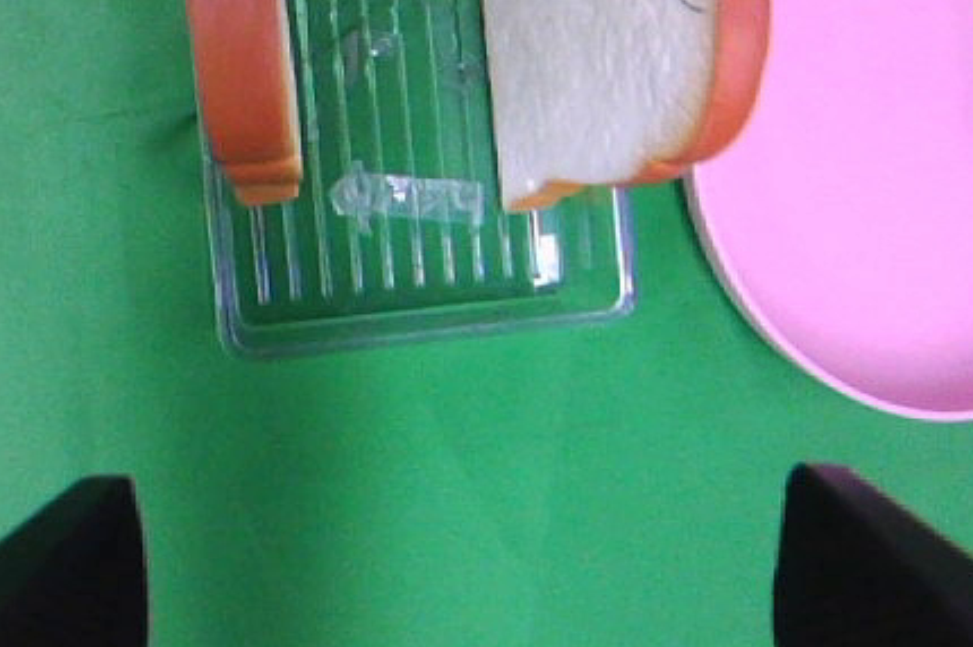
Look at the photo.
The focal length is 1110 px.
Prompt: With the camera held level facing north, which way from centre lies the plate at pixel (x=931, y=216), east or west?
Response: East.

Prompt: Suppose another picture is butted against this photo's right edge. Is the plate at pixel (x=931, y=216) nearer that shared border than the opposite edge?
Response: Yes.

